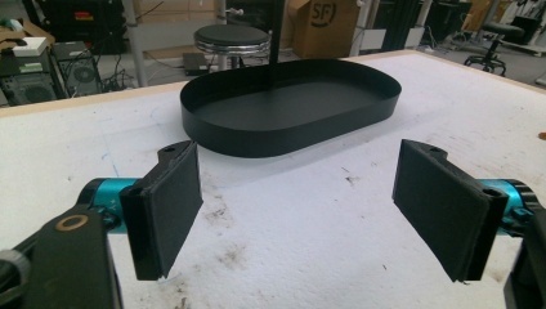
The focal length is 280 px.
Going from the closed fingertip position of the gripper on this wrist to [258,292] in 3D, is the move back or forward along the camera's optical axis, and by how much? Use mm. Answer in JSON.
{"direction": "forward", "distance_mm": 47}

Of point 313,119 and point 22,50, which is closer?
point 313,119

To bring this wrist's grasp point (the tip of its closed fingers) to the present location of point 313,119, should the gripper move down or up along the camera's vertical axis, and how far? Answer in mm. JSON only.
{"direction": "up", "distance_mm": 51}

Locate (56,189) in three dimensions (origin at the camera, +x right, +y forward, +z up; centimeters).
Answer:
(-16.6, 21.2, -2.7)

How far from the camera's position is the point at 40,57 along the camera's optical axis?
118.6 cm

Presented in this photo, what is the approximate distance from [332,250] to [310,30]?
2623mm

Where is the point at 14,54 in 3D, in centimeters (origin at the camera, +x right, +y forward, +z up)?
(-107.8, 116.0, 41.7)

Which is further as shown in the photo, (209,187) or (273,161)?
(273,161)

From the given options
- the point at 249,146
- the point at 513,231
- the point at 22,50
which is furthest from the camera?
the point at 22,50

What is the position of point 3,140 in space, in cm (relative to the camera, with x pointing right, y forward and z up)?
(-25.0, 25.8, 1.3)

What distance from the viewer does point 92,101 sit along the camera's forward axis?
1.099ft

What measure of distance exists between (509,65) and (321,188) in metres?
4.195

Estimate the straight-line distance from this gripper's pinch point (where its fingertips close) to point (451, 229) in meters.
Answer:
0.056

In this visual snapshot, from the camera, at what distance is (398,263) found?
0.183 metres

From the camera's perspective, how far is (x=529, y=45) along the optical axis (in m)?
3.779

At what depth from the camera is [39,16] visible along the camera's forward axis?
2110mm

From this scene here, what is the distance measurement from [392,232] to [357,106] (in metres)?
0.216

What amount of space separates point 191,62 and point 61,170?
216.0cm

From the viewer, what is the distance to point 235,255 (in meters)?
0.178

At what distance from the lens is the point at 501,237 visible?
0.208m

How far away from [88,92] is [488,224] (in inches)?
65.82

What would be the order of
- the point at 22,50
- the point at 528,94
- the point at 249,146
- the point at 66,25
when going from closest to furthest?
the point at 249,146 < the point at 528,94 < the point at 22,50 < the point at 66,25

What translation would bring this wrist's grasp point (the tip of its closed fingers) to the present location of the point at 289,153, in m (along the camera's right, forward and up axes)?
(0.006, 0.161, 0.008)

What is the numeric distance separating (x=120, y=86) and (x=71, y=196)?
182.8 centimetres

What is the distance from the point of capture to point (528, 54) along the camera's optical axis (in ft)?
12.124

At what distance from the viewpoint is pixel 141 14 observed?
59.95 inches

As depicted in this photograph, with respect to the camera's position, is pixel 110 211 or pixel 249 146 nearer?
pixel 110 211
